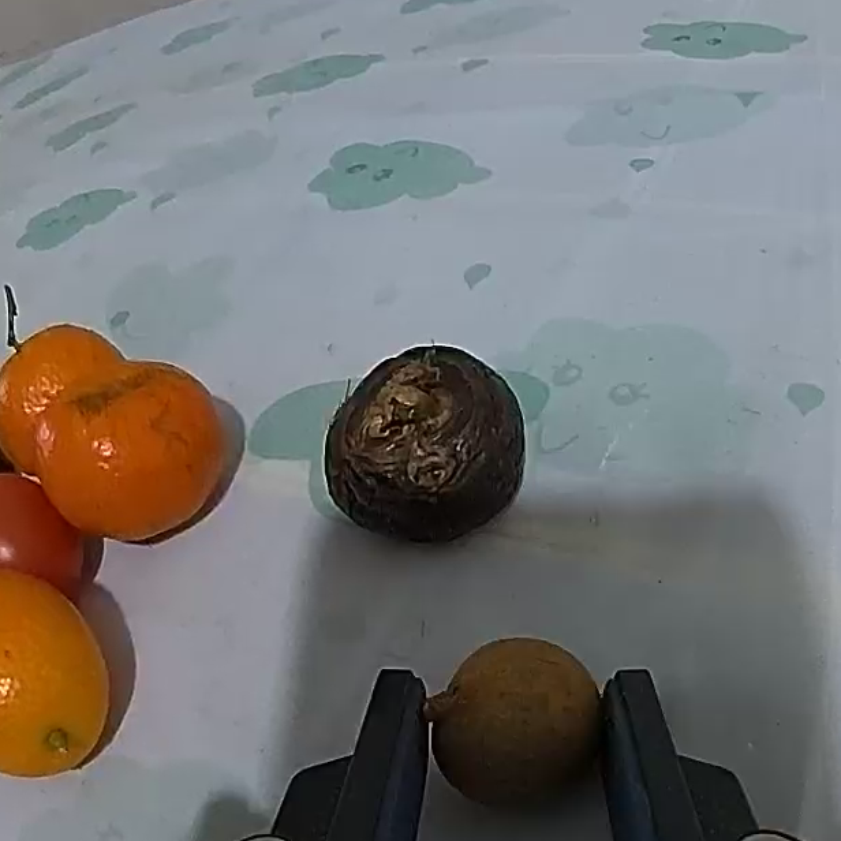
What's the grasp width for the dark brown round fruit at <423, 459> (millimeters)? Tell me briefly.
37 mm wide.
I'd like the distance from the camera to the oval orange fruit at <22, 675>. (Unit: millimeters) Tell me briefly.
It's about 126 mm away.
